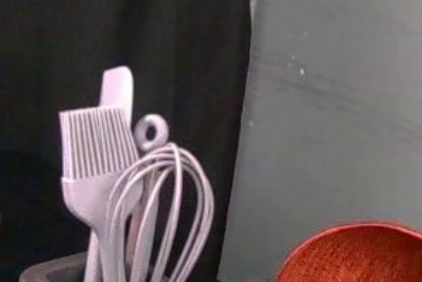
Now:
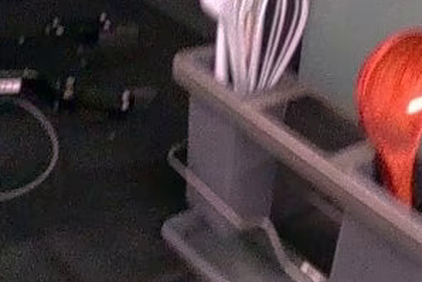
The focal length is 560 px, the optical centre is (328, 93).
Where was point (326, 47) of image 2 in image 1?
[255, 214]
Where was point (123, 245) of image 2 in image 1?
out of view
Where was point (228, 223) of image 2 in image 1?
out of view
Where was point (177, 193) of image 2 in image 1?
out of view
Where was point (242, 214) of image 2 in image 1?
out of view
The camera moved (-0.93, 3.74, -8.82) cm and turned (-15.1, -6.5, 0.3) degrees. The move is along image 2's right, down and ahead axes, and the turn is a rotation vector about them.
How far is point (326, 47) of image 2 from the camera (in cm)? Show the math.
Match in image 1: (255, 214)
Lens distortion: small
Corrected for the turn = (255, 214) rotated by (15.1, 6.5, -0.3) degrees = (320, 64)
Disparity in y = 64 - 47 = 17 px
Pixels from centre = 64 - 93 = -29 px
Depth = (focal length * move down - pixels from centre * move ahead) / disparity = (560 * 3.74 - (-29) * (-8.82)) / 17 = (2094.4 - 255.78) / 17 = 1838.62 / 17 = 108.2 cm
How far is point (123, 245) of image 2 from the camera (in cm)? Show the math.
Match in image 1: out of view, so can't triangulate
Depth: about 43.8 cm
